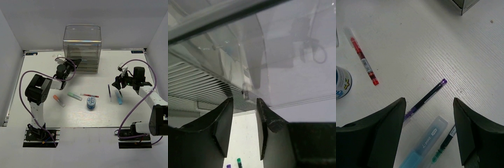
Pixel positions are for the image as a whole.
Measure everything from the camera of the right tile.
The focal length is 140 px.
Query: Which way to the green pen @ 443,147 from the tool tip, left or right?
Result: Right, I think.
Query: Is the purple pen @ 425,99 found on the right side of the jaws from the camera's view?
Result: no
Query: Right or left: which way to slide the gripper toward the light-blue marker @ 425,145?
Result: Left, no doubt.
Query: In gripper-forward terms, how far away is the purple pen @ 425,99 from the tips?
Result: It's 0.059 m.
